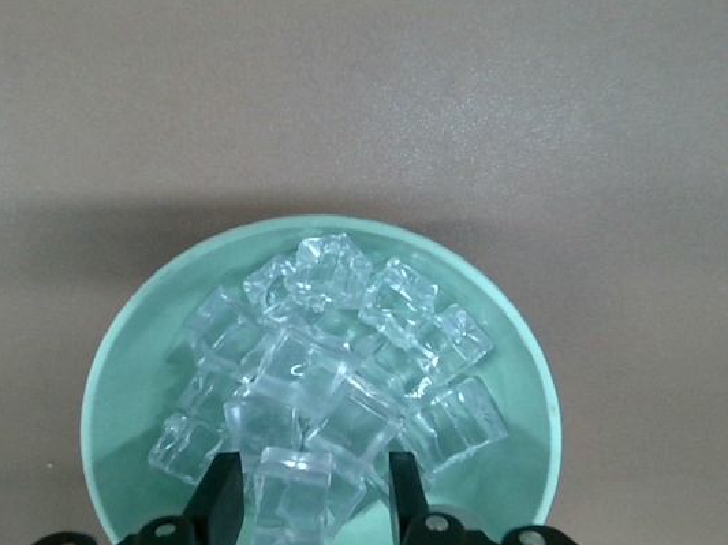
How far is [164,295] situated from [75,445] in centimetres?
10.0

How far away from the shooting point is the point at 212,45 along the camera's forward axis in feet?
0.58

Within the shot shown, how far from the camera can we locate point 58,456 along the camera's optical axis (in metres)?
0.20

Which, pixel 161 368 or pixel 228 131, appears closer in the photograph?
pixel 161 368

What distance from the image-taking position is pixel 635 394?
0.656 feet

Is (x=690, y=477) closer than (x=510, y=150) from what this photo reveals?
No

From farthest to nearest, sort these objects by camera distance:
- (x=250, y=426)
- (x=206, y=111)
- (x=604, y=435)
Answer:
1. (x=604, y=435)
2. (x=206, y=111)
3. (x=250, y=426)

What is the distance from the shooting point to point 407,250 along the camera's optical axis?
14.6 centimetres

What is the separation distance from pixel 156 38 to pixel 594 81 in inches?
5.82

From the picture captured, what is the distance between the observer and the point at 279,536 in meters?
0.15

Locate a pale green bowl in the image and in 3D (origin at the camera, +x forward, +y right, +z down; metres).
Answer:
(115, 383), at (0.148, -0.071, 0.032)

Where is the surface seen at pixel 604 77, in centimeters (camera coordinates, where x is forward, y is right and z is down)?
(18.1, 8.1, -6.6)

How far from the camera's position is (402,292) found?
16.0 centimetres

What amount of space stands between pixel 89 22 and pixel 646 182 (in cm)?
19.8

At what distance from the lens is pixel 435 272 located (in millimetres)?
154

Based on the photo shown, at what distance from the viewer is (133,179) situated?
0.18 m

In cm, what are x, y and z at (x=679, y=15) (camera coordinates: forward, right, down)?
(17.8, 10.4, -8.4)
